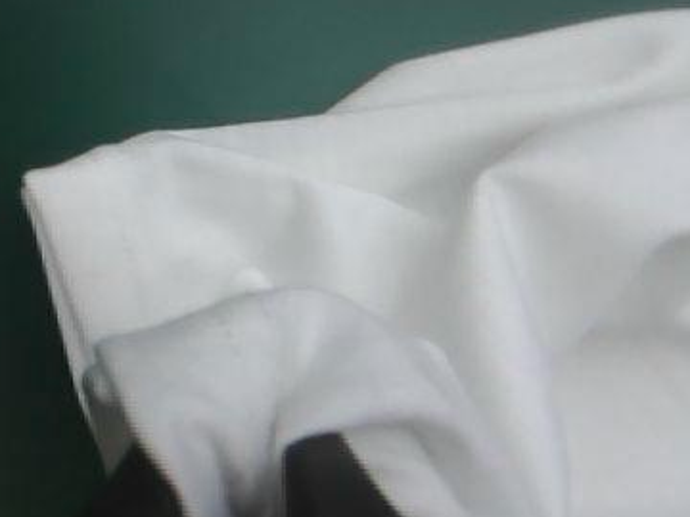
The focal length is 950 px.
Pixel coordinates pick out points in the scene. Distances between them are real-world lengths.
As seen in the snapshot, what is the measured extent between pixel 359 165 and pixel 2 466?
11.1cm

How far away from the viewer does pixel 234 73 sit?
224 mm

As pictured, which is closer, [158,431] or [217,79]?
[158,431]

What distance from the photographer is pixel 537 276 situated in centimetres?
18.5

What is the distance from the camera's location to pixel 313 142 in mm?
185

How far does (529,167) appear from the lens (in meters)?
0.180

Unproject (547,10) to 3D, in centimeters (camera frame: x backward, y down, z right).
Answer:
(-23.4, -6.0, 4.8)

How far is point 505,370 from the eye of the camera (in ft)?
0.561

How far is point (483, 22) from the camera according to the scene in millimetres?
232

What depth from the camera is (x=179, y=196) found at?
0.174 meters

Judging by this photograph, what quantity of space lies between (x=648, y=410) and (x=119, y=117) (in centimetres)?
13.2

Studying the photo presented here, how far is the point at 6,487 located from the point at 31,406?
1.9 cm

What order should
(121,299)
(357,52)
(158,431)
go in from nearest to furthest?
1. (158,431)
2. (121,299)
3. (357,52)

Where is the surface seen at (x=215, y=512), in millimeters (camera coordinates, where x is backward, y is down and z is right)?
(-98, 26, -13)

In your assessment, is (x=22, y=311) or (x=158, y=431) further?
(x=22, y=311)

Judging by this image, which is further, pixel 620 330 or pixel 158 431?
pixel 620 330

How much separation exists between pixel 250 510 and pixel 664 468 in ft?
0.399

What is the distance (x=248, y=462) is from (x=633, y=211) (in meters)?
0.106

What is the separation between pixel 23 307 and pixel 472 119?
11.1 cm

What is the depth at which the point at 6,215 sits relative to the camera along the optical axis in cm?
21.7

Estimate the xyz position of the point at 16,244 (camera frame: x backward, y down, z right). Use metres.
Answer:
(-0.217, -0.003, -0.077)

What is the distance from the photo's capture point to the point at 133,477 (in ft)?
0.319

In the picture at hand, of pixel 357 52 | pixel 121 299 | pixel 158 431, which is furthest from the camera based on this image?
pixel 357 52
